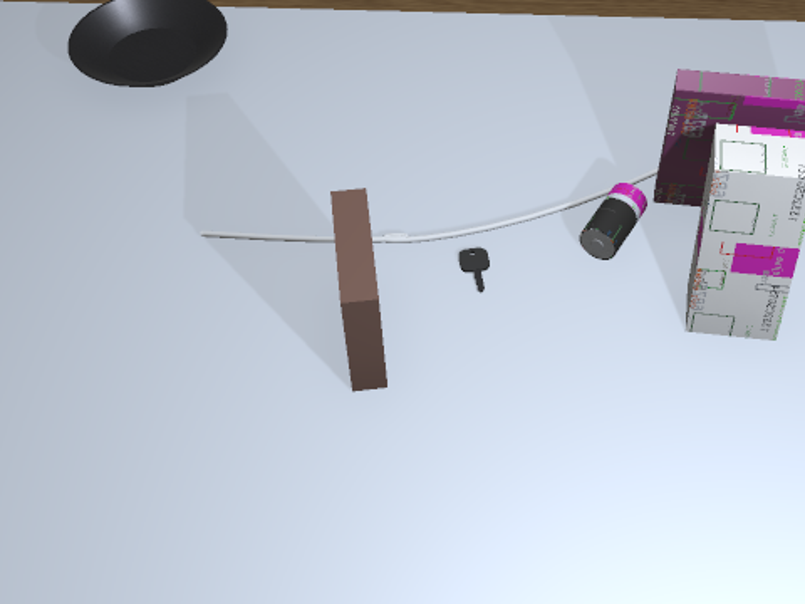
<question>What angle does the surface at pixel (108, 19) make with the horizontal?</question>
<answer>38°</answer>
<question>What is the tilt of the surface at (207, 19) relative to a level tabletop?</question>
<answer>38°</answer>
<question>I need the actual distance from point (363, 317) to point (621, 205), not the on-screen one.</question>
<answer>25.8 cm</answer>
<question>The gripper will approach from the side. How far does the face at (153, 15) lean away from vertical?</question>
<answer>56°</answer>
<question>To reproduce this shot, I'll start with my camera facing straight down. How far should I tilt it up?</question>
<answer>41°</answer>
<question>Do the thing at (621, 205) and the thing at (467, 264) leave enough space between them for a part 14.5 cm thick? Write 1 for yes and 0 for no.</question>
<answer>0</answer>
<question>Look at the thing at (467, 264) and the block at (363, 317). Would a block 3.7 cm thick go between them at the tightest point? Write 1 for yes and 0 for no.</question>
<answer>1</answer>
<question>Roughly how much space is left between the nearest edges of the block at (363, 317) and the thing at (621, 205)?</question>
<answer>16.7 cm</answer>
